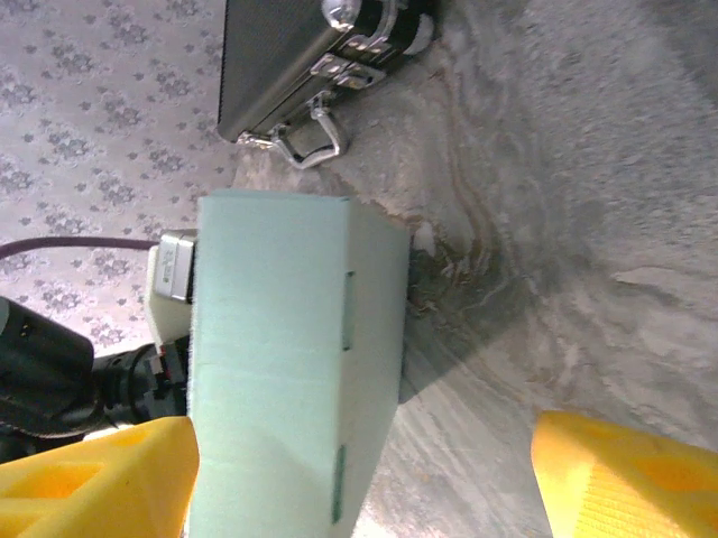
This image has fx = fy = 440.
In the tool frame, the up-or-down offset from the tool line to the black case seen at [297, 55] is 3 inches up.
Along the gripper's pointing direction, the black case seen at [297, 55] lies ahead of the fingertips by 9 inches.
